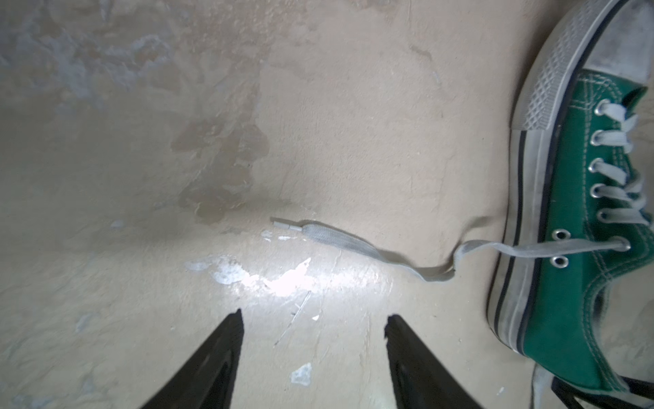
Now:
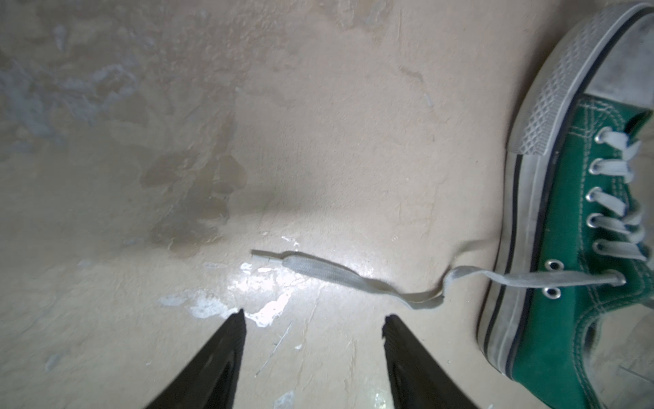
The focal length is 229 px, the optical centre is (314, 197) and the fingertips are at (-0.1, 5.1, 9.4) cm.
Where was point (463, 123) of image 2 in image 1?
[469, 101]
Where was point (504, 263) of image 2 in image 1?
[512, 239]
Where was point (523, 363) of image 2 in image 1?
[533, 335]
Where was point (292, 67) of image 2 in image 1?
[312, 42]
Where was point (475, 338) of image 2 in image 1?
[485, 316]
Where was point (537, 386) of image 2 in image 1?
[548, 357]
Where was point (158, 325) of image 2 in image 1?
[184, 289]
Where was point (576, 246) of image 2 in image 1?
[581, 217]
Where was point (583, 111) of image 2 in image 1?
[583, 85]
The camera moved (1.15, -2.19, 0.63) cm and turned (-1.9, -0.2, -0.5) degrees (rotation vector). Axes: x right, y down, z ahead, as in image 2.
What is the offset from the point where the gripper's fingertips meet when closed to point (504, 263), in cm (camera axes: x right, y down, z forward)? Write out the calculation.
In image 1: (512, 239)
Lens distortion: small
With the camera's turn undone = (512, 239) rotated by (1.9, 0.2, 0.5) degrees = (512, 233)
Disparity in y = 233 − 263 = -30 px
Pixels from centre = 233 − 197 = 36 px
Depth = (focal length × move down − pixels from centre × move ahead) ÷ disparity = (229 × (-2.19) − 36 × 0.63) ÷ (-30) = (-501.51 − 22.68) ÷ (-30) = -524.19 ÷ (-30) = 17.5 cm
Right of the camera ≈ 14.6 cm
Down from the camera ≈ 4.8 cm
From the fingertips = (right, down, depth) − fingertips = (14.6, 4.8, 17.5) − (-0.1, 5.1, 9.4) = (14.7, -0.3, 8.1) cm
Between the fingers? no
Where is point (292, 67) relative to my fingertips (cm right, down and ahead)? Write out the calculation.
In image 1: (312, 42)
Lens distortion: small, but non-square pixels can throw off triangulation
Depth by eye ≈ 12.0 cm
Right of the camera ≈ -1.1 cm
Down from the camera ≈ -6.3 cm
From the fingertips = (right, down, depth) − fingertips = (-1.1, -6.3, 12.0) − (-0.1, 5.1, 9.4) = (-1.0, -11.4, 2.6) cm
Between the fingers? no
